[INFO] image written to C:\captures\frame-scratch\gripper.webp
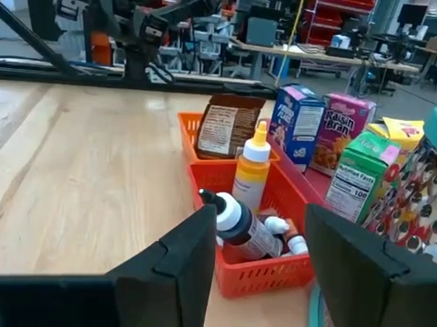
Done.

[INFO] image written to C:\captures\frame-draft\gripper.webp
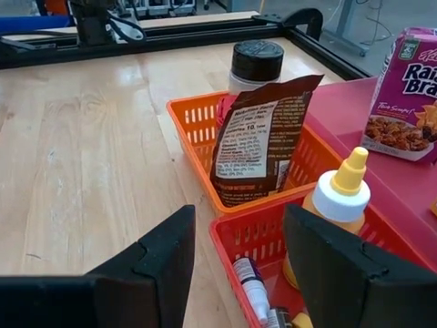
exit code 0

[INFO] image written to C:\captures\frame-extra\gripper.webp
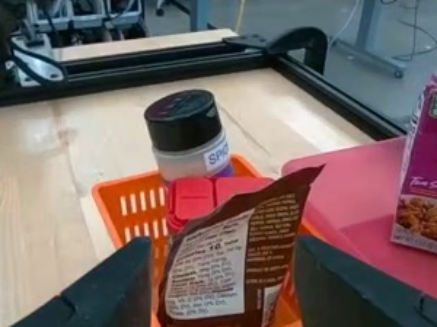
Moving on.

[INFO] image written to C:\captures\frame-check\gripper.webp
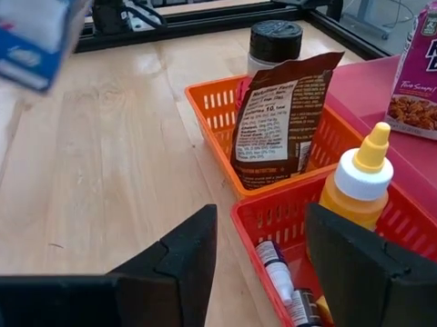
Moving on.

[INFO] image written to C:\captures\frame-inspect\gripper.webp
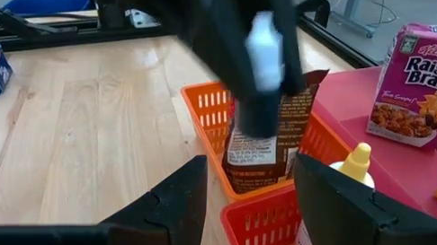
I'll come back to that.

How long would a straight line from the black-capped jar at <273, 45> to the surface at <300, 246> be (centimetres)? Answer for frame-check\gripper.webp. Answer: 16.2 centimetres
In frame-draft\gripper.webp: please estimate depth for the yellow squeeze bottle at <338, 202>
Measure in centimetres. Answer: 15.1 centimetres
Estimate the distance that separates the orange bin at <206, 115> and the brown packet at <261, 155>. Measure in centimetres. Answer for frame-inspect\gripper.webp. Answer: 11.6 centimetres
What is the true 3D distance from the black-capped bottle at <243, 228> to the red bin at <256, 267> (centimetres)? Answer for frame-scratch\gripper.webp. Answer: 3.2 centimetres
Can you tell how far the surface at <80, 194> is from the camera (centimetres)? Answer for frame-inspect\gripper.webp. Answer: 27.0 centimetres
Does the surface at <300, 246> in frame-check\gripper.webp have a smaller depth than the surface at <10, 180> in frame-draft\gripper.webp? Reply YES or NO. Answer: YES
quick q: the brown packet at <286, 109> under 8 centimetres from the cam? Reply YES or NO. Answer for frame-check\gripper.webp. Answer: NO
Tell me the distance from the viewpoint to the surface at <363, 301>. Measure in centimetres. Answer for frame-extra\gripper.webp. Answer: 7.5 centimetres
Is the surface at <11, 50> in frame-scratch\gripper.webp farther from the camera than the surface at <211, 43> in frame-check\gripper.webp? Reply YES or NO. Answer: YES
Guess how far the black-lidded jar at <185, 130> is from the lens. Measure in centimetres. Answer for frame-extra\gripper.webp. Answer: 27.1 centimetres
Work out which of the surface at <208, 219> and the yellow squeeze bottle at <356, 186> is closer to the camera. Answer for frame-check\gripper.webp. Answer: the surface at <208, 219>
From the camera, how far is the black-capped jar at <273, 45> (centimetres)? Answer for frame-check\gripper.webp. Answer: 23.7 centimetres
